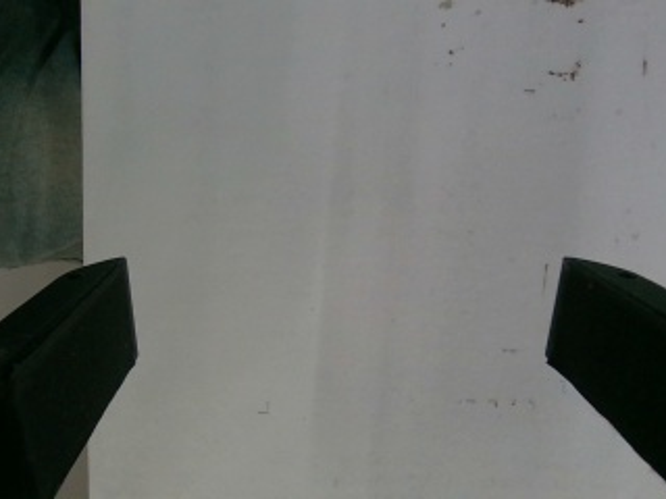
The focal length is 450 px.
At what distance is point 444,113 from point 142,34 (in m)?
0.156

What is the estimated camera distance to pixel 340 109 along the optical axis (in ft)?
0.732

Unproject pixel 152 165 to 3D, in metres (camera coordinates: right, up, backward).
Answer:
(-0.093, 0.044, -0.228)

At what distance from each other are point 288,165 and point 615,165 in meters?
0.155

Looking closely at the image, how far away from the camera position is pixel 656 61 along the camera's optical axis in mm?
217

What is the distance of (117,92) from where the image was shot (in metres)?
0.225

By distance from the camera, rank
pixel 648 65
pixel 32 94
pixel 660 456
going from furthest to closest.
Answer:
pixel 32 94 → pixel 648 65 → pixel 660 456

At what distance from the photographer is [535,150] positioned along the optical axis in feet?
0.729

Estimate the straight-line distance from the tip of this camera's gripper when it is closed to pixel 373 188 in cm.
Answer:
12.0

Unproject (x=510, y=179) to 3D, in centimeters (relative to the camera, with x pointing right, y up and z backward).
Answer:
(8.5, 3.4, -22.4)

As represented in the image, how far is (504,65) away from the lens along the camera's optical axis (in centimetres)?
21.9

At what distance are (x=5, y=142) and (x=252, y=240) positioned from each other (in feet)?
0.757

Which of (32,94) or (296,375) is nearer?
(296,375)

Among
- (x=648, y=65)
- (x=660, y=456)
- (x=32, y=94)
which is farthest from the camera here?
(x=32, y=94)

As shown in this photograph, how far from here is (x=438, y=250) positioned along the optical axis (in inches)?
8.96

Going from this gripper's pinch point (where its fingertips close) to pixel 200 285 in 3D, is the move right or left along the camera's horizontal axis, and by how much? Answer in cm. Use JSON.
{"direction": "left", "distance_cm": 6.9}

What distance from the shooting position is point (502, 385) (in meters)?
0.232

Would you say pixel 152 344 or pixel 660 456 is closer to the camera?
pixel 660 456

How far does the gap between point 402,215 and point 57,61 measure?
1.029ft

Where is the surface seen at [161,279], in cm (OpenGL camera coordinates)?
(-9.1, -1.6, -23.2)

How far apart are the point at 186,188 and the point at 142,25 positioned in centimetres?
8.5

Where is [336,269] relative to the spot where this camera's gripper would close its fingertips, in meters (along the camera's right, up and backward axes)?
(0.001, -0.004, -0.117)

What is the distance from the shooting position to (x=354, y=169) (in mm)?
225

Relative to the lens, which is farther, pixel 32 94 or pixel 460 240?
pixel 32 94

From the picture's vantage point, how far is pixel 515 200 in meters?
0.225

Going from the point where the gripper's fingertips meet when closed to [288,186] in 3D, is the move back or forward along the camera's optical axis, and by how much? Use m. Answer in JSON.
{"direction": "forward", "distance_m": 0.114}

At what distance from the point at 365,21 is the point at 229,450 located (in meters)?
0.230
